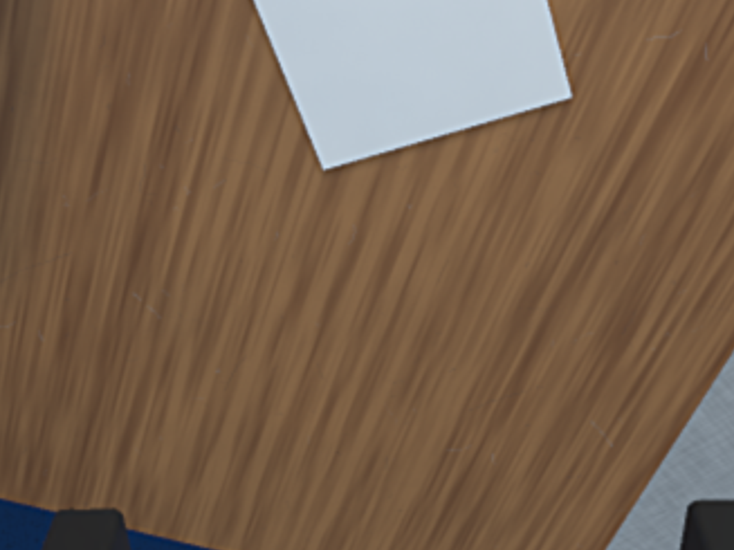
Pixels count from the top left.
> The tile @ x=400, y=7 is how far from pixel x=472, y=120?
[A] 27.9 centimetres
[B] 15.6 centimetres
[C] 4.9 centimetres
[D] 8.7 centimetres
[C] 4.9 centimetres
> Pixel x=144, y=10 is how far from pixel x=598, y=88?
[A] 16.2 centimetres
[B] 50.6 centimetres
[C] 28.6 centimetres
[A] 16.2 centimetres
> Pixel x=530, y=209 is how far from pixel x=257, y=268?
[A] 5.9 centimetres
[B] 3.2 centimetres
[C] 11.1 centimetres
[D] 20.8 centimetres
[C] 11.1 centimetres
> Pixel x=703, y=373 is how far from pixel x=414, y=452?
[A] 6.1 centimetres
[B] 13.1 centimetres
[B] 13.1 centimetres
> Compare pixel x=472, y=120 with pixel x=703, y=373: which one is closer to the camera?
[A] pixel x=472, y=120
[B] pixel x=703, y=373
[A] pixel x=472, y=120
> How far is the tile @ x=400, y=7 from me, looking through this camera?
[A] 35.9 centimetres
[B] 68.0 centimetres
[A] 35.9 centimetres
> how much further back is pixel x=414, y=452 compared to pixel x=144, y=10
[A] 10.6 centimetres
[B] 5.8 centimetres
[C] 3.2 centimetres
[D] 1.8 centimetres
[A] 10.6 centimetres
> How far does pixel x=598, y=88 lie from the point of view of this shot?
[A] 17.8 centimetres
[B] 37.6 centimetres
[B] 37.6 centimetres
